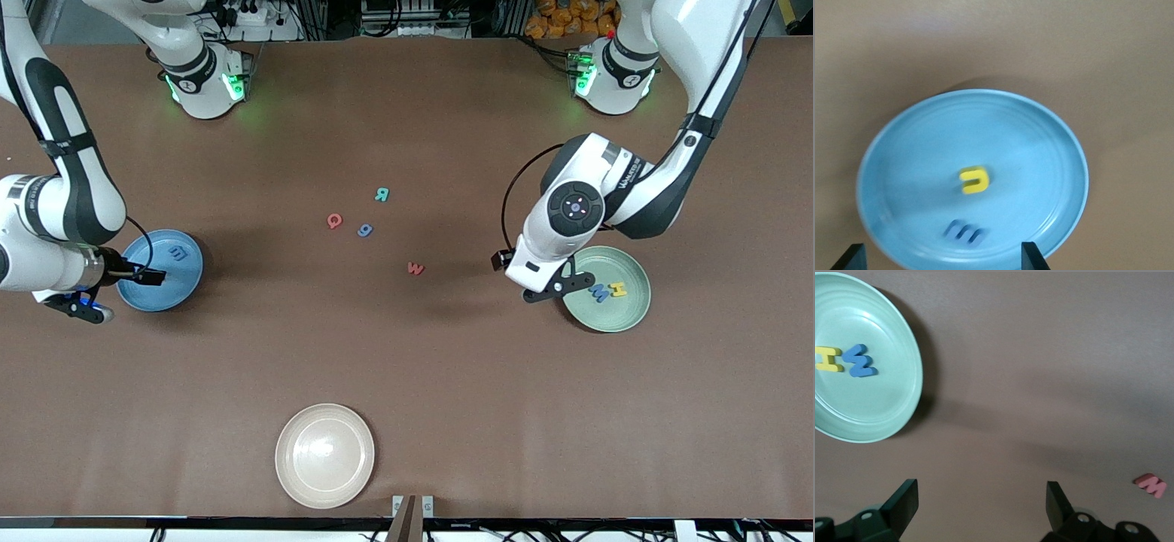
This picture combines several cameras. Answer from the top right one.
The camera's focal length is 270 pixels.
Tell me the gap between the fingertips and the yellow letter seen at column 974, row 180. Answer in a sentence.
The distance from the fingertips to the yellow letter seen at column 974, row 180 is 9 centimetres.

